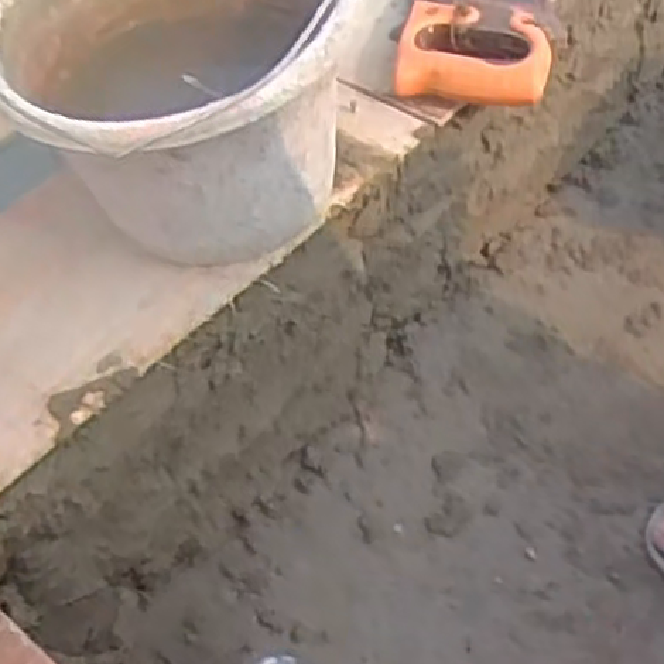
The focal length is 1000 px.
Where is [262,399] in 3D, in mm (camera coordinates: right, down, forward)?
(-54, 52, 786)

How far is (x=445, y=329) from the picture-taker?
92.6 cm

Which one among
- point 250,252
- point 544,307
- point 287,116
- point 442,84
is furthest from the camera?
point 544,307

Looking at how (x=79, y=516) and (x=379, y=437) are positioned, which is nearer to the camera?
(x=79, y=516)

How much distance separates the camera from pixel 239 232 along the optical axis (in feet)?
2.18

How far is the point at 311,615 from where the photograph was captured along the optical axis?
75.4 cm

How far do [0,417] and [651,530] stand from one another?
484 mm

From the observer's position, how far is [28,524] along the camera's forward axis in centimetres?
64.1

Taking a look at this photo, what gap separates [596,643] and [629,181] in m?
0.49

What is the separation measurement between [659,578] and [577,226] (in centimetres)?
36.4

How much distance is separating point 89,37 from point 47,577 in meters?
0.36

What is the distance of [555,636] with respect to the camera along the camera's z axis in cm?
73.2

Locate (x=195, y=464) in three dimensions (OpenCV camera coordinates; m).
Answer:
(-0.101, 0.099, 0.759)

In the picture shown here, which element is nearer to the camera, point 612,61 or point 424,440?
point 424,440

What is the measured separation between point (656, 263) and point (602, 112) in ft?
0.59

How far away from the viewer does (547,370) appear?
880mm

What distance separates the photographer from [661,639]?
2.379 feet

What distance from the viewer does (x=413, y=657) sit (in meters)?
0.73

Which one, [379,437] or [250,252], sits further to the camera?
[379,437]

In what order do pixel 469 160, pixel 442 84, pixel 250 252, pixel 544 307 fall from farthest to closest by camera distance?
pixel 544 307 > pixel 469 160 > pixel 442 84 > pixel 250 252

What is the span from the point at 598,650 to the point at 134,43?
0.55 metres

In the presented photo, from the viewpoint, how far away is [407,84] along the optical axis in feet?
2.52

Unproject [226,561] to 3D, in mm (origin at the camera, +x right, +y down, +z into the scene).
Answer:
(-82, 180, 794)
